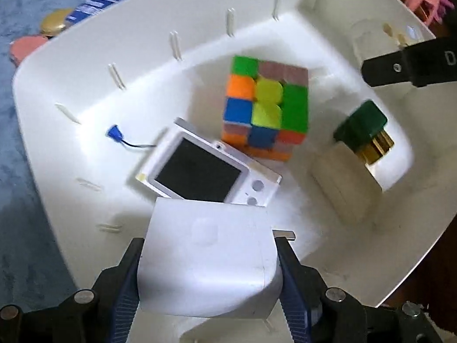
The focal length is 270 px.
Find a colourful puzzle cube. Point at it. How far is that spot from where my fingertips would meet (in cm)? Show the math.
Where the fingertips would meet: pixel (206, 244), depth ≈ 13.1 cm
Colourful puzzle cube: pixel (266, 114), depth ≈ 15.5 cm
Forward = object depth - fingertip depth = 15.5 - 13.1 = 2.4 cm
Right of the fingertips ≈ 3.5 cm
Down from the fingertips ≈ -7.1 cm
Total distance = sqrt(forward^2 + right^2 + down^2) = sqrt(2.4^2 + 3.5^2 + (-7.1)^2) = 8.3 cm
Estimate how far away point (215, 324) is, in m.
0.17
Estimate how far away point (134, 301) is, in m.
0.09
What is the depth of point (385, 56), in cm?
11.7
